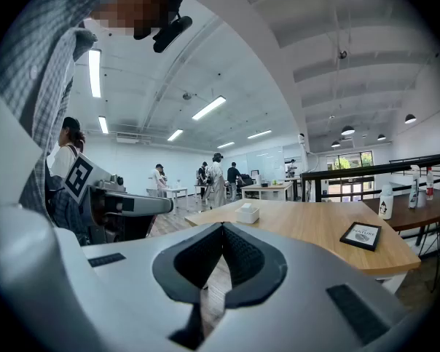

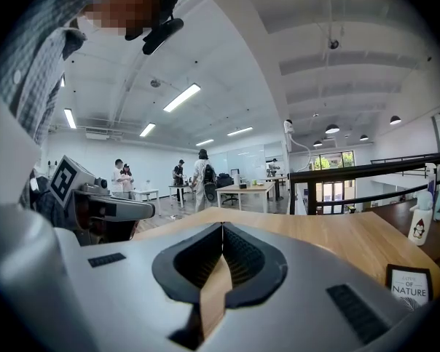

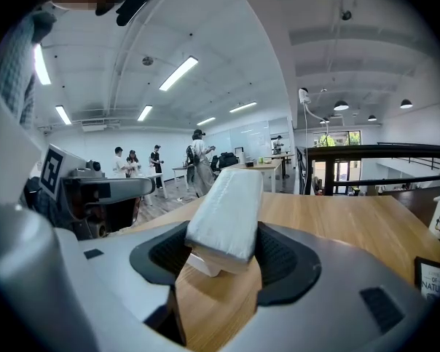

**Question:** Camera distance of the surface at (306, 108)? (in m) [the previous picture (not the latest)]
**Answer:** 3.31 m

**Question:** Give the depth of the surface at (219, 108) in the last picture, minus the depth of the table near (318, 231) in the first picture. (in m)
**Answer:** 4.91 m

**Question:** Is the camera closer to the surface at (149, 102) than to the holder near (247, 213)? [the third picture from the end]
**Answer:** No

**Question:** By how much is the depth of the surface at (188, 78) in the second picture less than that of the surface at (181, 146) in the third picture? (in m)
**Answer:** 3.48 m

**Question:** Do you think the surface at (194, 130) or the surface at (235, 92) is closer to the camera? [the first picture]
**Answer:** The surface at (235, 92)

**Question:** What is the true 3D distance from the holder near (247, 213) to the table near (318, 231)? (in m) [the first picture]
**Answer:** 0.39 m

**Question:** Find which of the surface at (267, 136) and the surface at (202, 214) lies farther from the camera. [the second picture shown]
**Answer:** The surface at (267, 136)

